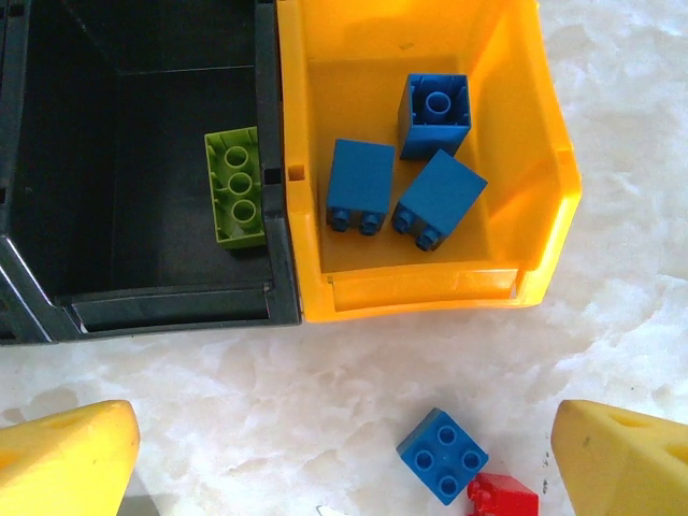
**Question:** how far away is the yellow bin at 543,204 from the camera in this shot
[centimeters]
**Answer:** 19.0

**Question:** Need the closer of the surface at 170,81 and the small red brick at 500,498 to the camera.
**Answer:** small red brick at 500,498

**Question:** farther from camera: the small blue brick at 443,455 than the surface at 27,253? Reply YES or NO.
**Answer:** YES

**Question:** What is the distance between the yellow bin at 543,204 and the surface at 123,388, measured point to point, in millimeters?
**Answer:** 235

